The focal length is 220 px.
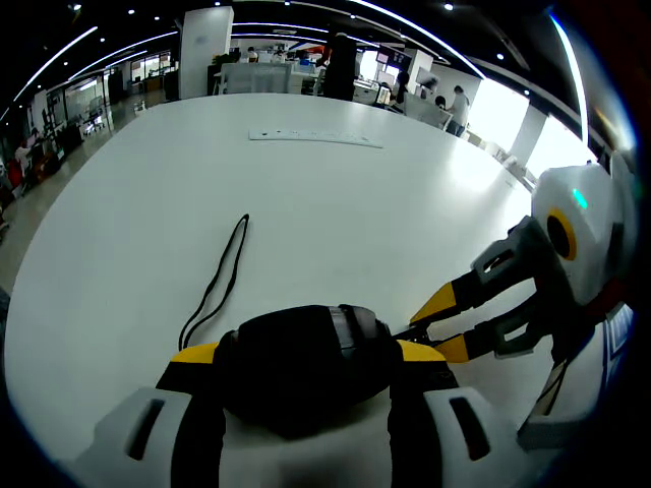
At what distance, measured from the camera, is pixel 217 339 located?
133 mm

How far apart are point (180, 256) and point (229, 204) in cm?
8.3

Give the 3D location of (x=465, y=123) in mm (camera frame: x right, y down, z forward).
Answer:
(2866, -2394, 2820)

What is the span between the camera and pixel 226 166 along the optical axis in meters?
0.276

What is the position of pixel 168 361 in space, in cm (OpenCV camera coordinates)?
(-10.5, 8.1, 11.1)

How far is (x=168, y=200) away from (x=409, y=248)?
29.3 centimetres

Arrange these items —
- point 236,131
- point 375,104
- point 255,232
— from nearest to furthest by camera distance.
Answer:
point 255,232, point 236,131, point 375,104

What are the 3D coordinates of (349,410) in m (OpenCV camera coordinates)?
(0.023, 0.110, 0.115)

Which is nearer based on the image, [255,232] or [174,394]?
[174,394]

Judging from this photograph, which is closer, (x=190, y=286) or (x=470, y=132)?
(x=190, y=286)

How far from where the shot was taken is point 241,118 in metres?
0.439

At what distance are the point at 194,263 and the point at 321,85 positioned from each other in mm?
3167

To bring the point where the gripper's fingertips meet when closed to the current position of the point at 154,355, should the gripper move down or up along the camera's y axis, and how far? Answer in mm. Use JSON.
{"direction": "down", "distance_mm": 20}

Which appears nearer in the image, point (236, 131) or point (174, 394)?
point (174, 394)

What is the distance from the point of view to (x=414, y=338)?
0.149m

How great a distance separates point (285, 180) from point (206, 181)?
0.106 meters

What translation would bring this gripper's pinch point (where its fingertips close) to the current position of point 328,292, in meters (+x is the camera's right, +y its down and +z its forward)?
(0.007, -0.022, 0.059)

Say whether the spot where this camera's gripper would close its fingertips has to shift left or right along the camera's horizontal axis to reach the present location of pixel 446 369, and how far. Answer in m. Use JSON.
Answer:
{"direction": "right", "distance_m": 0.055}

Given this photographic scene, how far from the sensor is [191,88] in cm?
317.5

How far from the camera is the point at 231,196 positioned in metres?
0.233

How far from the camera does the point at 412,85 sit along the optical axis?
3.004 meters

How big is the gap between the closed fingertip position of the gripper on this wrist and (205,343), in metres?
0.083

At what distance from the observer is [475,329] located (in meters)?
0.113

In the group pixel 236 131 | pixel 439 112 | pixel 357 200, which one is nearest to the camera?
pixel 357 200

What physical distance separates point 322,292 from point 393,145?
46.0 cm

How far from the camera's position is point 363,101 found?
266.9cm

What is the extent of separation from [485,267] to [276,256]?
0.177 meters
